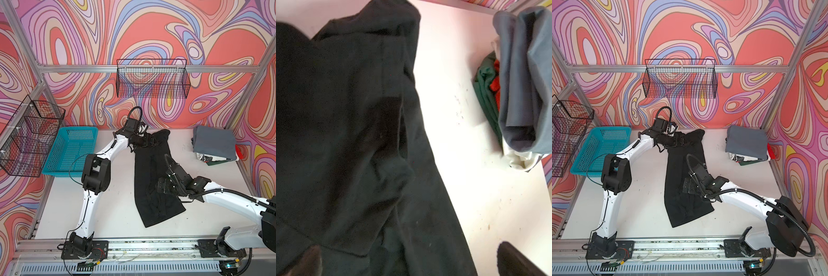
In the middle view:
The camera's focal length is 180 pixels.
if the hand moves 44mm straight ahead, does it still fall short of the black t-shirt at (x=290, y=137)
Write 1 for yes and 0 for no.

1

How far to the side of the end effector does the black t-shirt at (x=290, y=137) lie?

My estimate is 93mm left.

